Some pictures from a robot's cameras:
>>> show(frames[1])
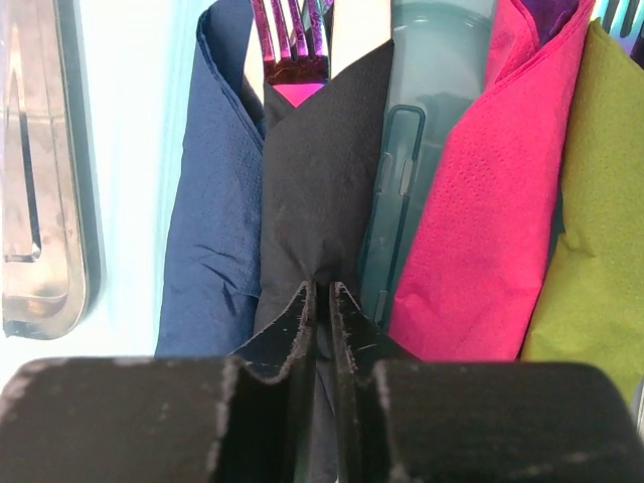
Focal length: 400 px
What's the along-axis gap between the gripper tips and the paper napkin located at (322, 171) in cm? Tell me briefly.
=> Looks like 2.3 centimeters.
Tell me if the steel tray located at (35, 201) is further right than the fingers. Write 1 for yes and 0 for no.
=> 0
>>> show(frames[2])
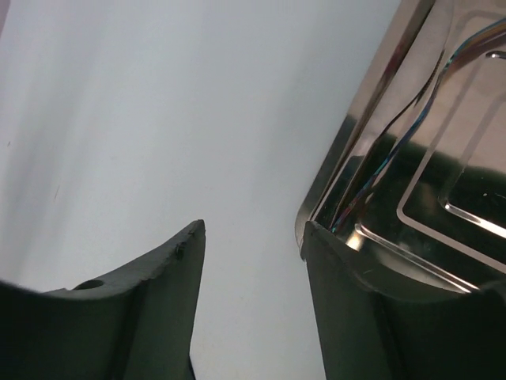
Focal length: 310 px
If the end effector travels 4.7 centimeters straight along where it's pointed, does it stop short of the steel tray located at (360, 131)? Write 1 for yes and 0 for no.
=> 1
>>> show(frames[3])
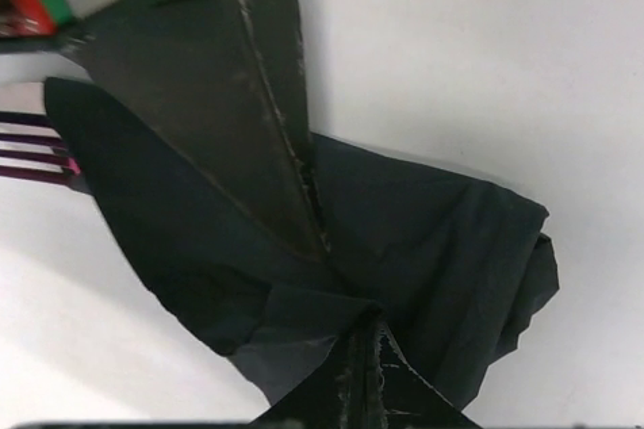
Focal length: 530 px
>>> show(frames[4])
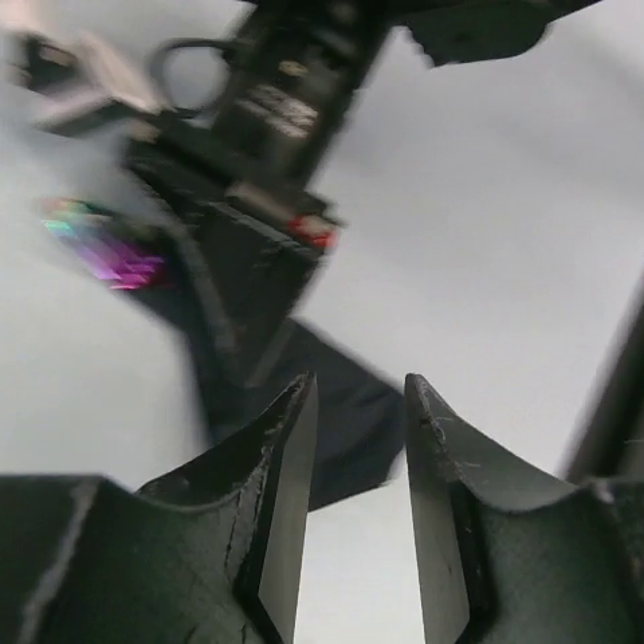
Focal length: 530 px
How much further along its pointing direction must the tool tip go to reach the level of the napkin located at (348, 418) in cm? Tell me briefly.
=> About 6.9 centimeters.
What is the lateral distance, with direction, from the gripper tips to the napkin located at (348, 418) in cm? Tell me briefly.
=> About 0.7 centimeters to the left.
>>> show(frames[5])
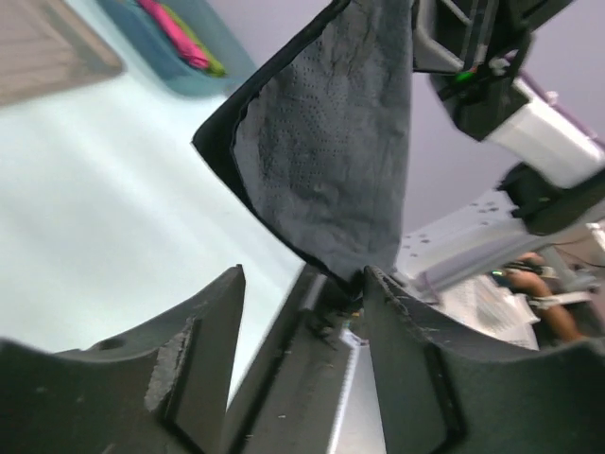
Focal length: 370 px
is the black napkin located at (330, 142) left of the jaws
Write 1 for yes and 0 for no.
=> 0
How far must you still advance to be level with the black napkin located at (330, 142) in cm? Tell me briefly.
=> Close to 3.2 centimeters.
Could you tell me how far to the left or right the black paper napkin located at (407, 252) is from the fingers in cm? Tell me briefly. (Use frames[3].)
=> Around 1.2 centimeters to the right.
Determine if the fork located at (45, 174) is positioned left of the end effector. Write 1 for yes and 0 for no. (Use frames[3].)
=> 1
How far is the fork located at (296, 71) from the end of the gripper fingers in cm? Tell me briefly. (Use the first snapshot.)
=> The fork located at (296, 71) is 7.9 centimeters away.
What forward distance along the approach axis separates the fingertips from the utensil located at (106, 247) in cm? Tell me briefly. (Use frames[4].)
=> 12.5 centimeters along the approach axis.
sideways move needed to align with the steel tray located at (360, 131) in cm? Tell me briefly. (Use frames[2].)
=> Roughly 8.3 centimeters to the right.
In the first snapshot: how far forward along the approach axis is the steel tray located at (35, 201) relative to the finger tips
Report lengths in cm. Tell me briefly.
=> 6.7 centimeters from the fingertips.
